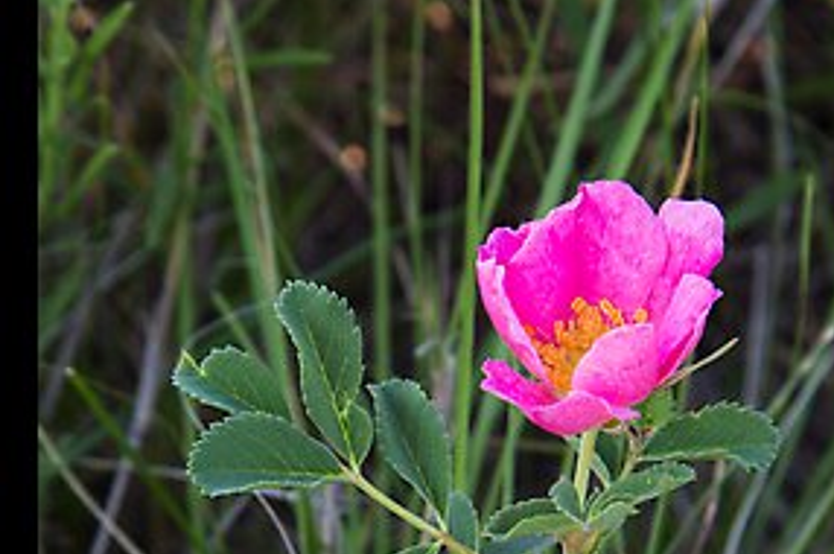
How broad is the pink flower? In millimetres, please.
40 mm or so.
Can u tell how long the green leaflet at (328,363) is
In millimetres, please.
It comes to about 27 mm.
The pink flower is how far from the camera? In millimetres, please.
Close to 404 mm.
